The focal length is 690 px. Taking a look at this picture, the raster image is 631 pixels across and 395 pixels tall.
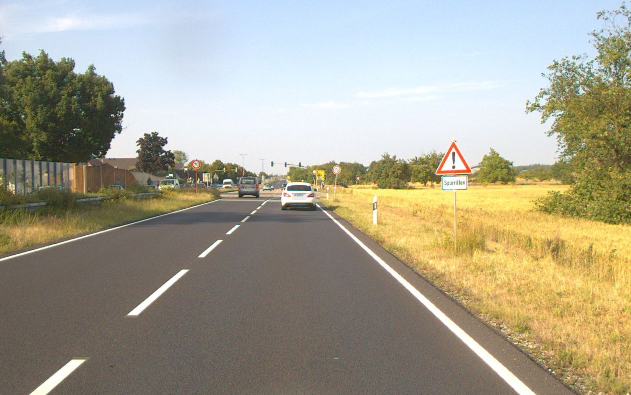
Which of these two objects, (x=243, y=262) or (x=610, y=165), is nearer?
(x=243, y=262)

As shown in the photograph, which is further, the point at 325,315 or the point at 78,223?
the point at 78,223

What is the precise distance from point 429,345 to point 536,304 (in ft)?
10.3

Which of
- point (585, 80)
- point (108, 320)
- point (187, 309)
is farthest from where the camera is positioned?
point (585, 80)

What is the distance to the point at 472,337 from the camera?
22.5 ft

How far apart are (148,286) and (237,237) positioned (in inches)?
342

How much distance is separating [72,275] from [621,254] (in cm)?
1097

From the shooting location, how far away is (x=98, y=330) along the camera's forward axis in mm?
7130

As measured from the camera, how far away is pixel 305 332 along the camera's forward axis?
7093 mm

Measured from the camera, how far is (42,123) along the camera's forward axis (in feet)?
227

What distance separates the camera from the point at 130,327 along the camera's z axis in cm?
725

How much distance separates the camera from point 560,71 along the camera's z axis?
29.2m

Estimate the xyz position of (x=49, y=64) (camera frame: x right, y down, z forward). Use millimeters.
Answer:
(-28897, -13701, 74400)

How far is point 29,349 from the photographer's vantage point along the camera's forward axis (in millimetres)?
6227

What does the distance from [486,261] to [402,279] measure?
3.46 m

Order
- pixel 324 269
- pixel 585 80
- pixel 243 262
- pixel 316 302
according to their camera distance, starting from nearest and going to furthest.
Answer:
pixel 316 302 → pixel 324 269 → pixel 243 262 → pixel 585 80

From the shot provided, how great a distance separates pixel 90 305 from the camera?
853cm

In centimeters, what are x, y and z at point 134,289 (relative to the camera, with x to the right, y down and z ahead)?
(-254, 123, 970)

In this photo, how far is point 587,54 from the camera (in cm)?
2775

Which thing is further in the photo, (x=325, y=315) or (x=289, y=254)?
(x=289, y=254)

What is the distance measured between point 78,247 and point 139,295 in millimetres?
7252

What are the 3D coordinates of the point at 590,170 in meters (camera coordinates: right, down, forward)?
(11.65, -1.10, 29.34)

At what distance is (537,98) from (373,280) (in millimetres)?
20683
